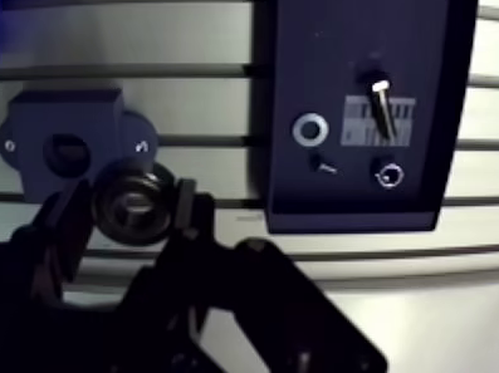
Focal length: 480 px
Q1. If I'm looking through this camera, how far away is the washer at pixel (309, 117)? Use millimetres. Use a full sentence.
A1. Relative to the camera, the washer at pixel (309, 117) sits at a depth of 310 mm.

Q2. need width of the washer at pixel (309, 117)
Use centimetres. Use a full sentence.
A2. For the washer at pixel (309, 117), the width is 2.4 cm.

